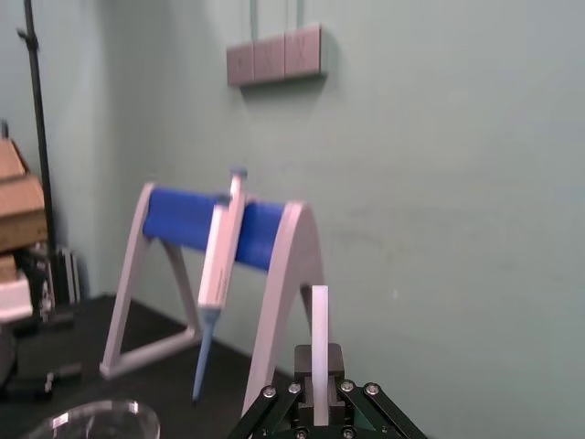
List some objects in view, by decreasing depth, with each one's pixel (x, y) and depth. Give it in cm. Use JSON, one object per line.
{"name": "cardboard box", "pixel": [23, 222], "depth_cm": 153.6}
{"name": "cardboard box", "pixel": [8, 273], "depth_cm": 144.7}
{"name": "white box", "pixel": [15, 296], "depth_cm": 143.9}
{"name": "wall switch box", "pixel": [239, 58], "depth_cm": 81.9}
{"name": "wall switch box", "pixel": [269, 55], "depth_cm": 77.0}
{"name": "wall switch box", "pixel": [303, 46], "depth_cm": 71.8}
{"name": "white and blue pipette", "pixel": [228, 212], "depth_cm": 36.9}

